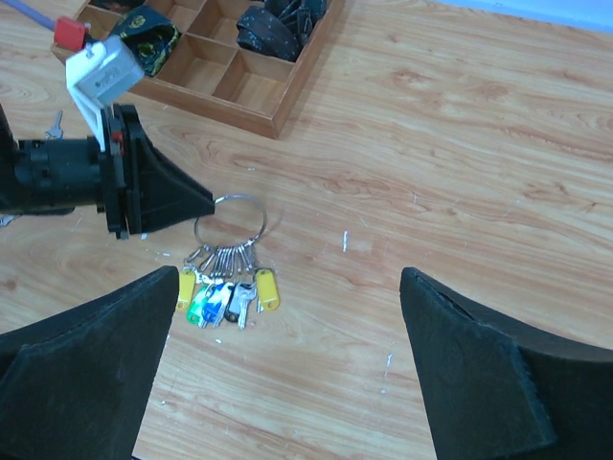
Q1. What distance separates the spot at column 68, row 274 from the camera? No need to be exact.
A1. ~459 mm.

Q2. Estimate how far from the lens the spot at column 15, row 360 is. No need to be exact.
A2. ~66 mm.

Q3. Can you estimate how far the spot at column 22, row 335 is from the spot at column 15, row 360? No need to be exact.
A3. ~16 mm.

